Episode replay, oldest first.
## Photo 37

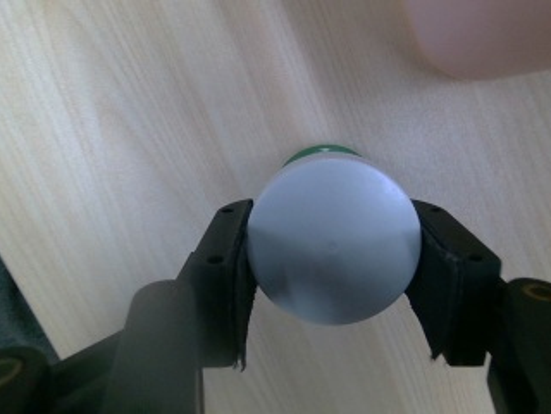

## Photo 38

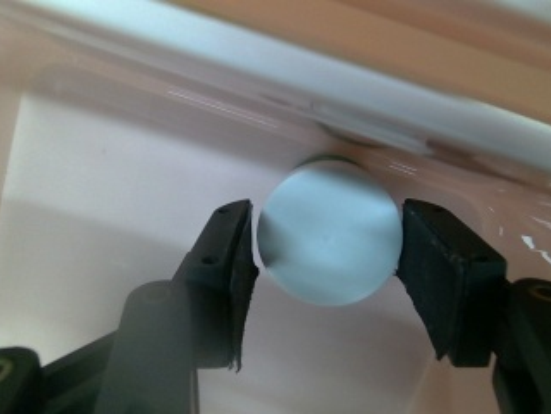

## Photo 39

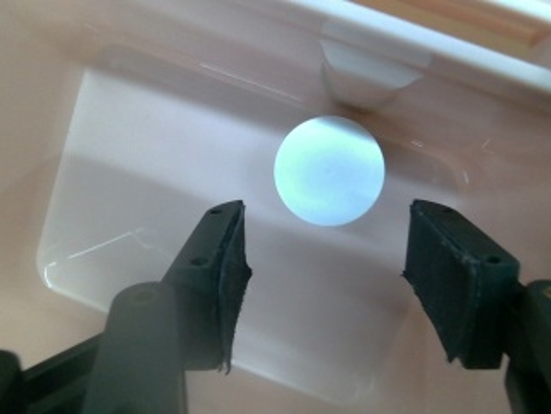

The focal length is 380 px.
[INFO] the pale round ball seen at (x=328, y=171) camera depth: 14 centimetres
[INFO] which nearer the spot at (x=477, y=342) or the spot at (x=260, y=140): the spot at (x=477, y=342)
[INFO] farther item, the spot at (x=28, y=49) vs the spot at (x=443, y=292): the spot at (x=28, y=49)
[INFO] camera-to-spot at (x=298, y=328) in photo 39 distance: 20 centimetres
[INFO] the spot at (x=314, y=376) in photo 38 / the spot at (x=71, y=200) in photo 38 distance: 14 centimetres
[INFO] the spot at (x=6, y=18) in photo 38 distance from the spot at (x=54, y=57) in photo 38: 2 centimetres
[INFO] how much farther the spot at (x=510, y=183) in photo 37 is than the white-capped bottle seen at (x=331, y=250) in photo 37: 6 centimetres
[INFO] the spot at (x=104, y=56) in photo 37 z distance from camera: 14 centimetres
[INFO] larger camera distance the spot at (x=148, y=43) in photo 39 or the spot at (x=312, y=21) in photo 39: the spot at (x=148, y=43) in photo 39
